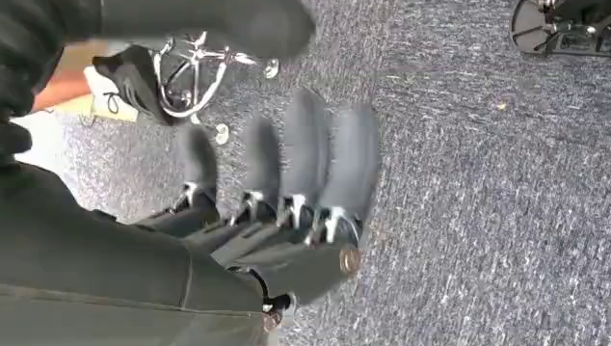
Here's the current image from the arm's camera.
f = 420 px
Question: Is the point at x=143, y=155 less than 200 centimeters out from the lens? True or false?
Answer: true

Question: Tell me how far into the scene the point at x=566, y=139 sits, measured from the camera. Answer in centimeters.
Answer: 51.9

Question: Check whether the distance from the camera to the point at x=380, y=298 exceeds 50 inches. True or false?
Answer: false

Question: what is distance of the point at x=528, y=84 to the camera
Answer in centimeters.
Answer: 55.3

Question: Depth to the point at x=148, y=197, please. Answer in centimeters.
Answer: 123.8

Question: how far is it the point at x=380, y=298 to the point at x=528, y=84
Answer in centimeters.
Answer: 39.6

